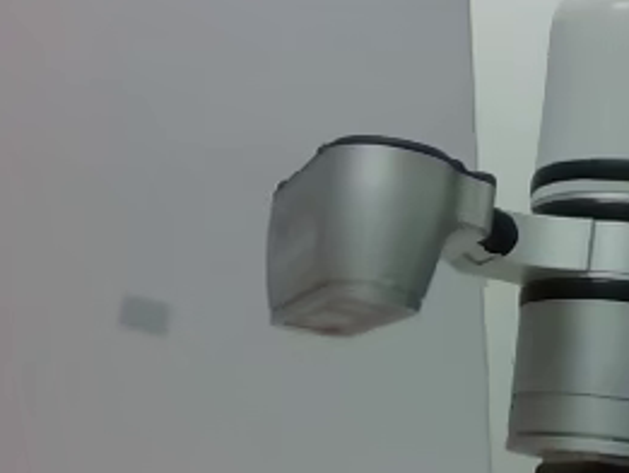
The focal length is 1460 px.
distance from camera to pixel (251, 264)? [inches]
34.3in
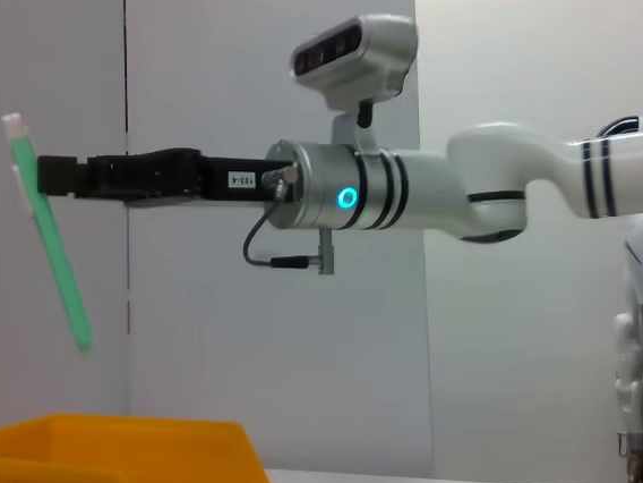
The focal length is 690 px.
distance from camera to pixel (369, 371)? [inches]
33.9in
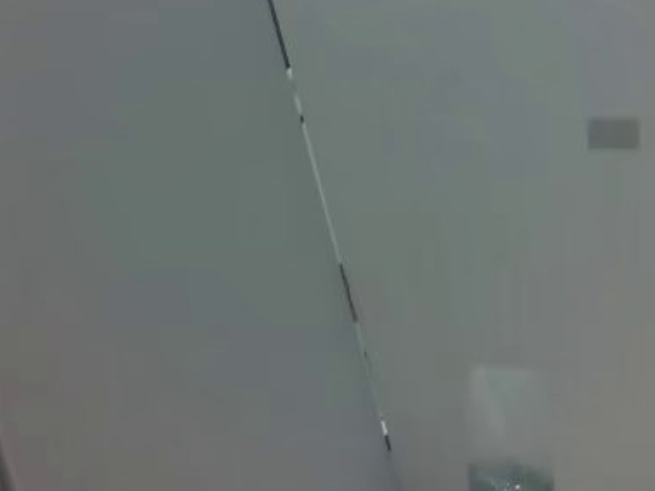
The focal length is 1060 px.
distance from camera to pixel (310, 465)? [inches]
25.3in
